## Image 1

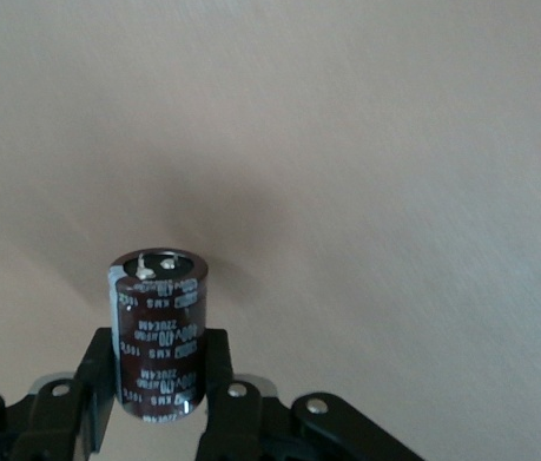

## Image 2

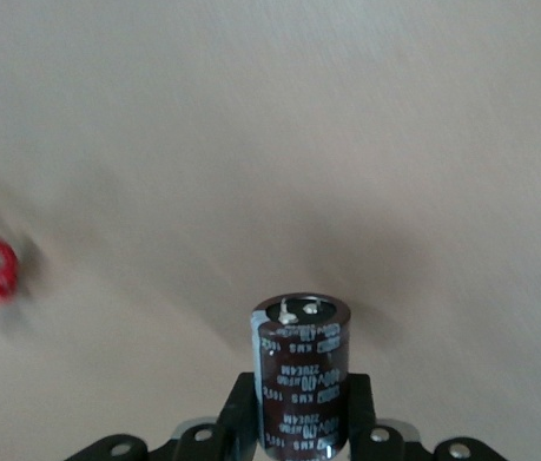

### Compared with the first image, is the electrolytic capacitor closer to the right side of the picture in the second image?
yes

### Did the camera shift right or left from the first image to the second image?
left

